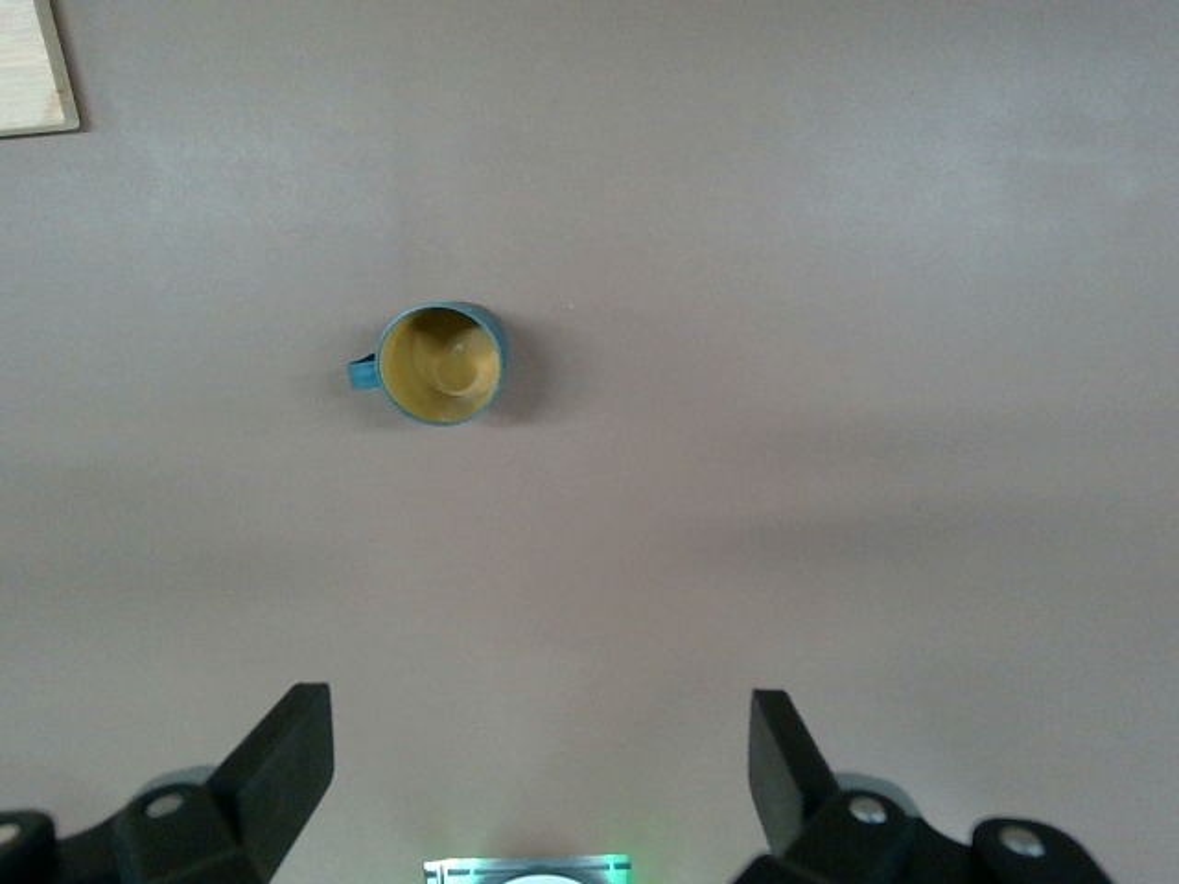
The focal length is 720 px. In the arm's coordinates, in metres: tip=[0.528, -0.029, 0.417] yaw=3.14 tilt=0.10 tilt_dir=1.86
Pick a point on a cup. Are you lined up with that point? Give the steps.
Cup: pixel (439, 360)
Spot straight below the gripper: (559, 410)
Error right in the picture ~ -0.093 m
Error up in the picture ~ 0.042 m
Picture right, in the arm's axes = (cos(yaw), sin(yaw)) = (cos(3.14), sin(3.14)) = (-1.000, 0.002)
Picture up, in the arm's axes = (-sin(yaw), cos(yaw)) = (-0.002, -1.000)
Move = error right * picture right + error up * picture up = -0.093 * (-1.000, 0.002) + 0.042 * (-0.002, -1.000) = (0.093, -0.042) m
Target = tip + move = (0.528, -0.029) + (0.093, -0.042) = (0.621, -0.071) m
Distance to move = sqrt(0.093**2 + (-0.042)**2) = 0.102 m
Lined up (within 0.02 m)? 0.102 >= 0.02, so no
